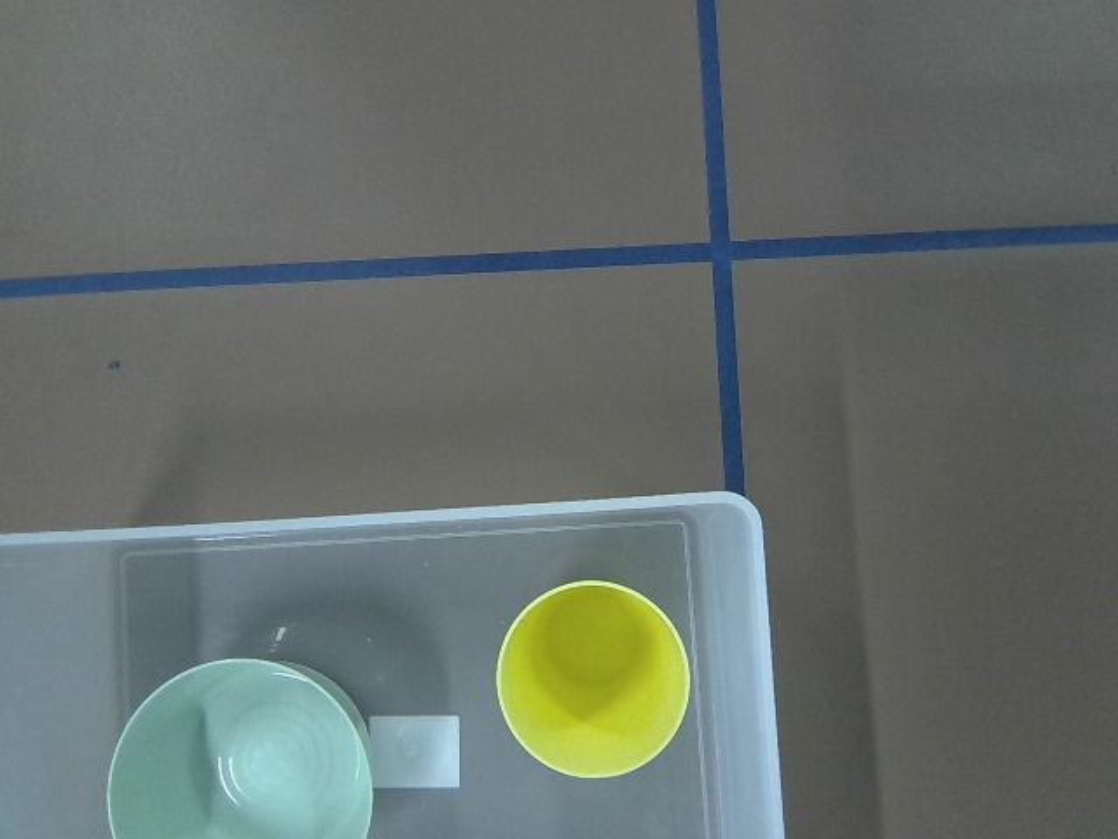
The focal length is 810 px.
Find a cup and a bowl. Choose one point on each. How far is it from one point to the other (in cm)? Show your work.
Cup: at (594, 680), depth ≈ 40.2 cm
Bowl: at (241, 761), depth ≈ 40.7 cm
Offset across the image ≈ 18.2 cm
Depth offset = 40.7 − 40.2 = 0.5 cm
Distance = √(offset across the image² + depth offset²) = √(18.2² + 0.5²) = 18.2 cm
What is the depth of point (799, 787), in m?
0.40
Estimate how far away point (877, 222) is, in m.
0.42
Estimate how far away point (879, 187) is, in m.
0.42
